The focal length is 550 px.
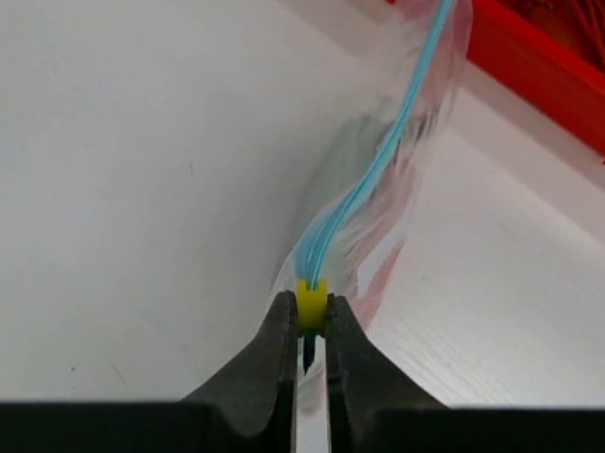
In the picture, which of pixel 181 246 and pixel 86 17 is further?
pixel 86 17

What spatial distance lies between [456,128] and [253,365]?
1.190 ft

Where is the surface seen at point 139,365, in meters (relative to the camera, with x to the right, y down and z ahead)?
(-0.110, 0.094, 0.371)

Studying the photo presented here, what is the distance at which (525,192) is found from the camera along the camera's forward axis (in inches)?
15.85

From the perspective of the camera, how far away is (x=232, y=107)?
426 millimetres

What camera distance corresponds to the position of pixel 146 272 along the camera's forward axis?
15.32 inches

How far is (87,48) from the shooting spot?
443mm

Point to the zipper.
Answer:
[397, 129]

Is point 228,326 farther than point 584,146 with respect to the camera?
No

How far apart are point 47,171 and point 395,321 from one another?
27.7 centimetres

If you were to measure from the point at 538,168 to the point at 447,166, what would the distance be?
70 mm

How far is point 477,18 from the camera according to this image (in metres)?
0.370

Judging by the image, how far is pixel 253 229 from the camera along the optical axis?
397 millimetres

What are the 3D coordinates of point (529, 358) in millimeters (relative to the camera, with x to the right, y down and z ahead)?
(157, 91, 367)

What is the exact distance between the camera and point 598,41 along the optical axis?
39.4cm

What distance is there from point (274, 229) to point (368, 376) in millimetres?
311

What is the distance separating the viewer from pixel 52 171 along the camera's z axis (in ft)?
1.352

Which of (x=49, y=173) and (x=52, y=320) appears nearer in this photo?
(x=52, y=320)
